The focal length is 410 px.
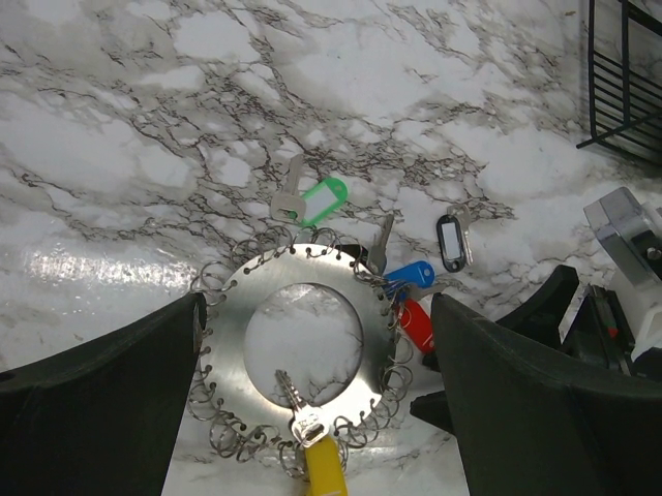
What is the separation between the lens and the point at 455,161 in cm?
35.5

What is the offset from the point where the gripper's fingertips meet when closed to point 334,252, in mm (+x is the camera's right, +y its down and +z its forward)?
(7, -19, 142)

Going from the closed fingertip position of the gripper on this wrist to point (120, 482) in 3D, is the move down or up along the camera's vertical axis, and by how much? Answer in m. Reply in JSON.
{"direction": "down", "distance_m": 0.034}

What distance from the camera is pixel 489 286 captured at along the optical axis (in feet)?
1.154

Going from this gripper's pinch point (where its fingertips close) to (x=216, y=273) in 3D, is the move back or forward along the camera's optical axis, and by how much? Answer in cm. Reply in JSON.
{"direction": "forward", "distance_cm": 11.8}

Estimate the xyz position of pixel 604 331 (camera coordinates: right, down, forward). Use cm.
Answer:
(13.8, 4.0, 20.4)

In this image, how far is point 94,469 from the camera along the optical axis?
3.23 inches

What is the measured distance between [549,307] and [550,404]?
21.0 centimetres

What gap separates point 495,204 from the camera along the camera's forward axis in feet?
1.203

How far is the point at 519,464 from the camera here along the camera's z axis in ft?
0.264

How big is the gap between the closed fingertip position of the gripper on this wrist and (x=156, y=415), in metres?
0.063

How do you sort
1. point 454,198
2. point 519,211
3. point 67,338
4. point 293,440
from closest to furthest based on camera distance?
1. point 67,338
2. point 293,440
3. point 454,198
4. point 519,211

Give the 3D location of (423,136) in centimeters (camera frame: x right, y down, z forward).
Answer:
(7.7, -9.9, 34.5)

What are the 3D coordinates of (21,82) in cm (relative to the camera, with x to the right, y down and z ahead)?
(-18.6, -10.2, 23.9)

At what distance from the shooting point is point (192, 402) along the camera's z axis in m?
0.252

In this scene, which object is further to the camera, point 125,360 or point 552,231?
point 552,231

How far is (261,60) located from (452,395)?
0.886ft

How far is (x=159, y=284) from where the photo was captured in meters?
0.254

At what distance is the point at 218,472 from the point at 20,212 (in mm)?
196

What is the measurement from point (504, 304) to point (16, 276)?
0.356m

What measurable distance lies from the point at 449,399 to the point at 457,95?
0.311 metres

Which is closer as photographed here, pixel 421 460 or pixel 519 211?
pixel 421 460

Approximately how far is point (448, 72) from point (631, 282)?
0.249m

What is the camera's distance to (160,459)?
0.367 ft

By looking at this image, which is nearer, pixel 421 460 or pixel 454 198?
pixel 421 460

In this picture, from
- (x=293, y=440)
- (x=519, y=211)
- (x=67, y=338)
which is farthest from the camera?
(x=519, y=211)

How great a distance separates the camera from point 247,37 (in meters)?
0.296
